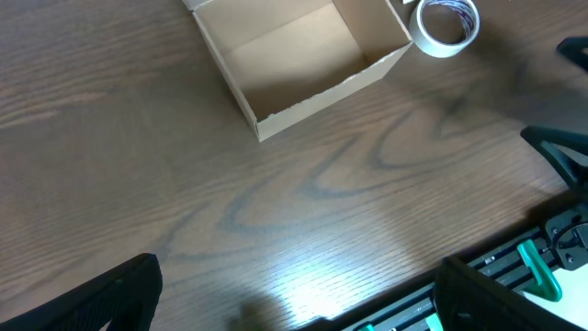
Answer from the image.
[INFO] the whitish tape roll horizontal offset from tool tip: 0.20 meters to the right
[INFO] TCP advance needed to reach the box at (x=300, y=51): 0.37 meters
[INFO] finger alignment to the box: 0.01 meters to the right and 0.03 meters up
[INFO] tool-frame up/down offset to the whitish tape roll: 0.04 meters up
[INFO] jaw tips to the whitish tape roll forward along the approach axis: 0.36 meters
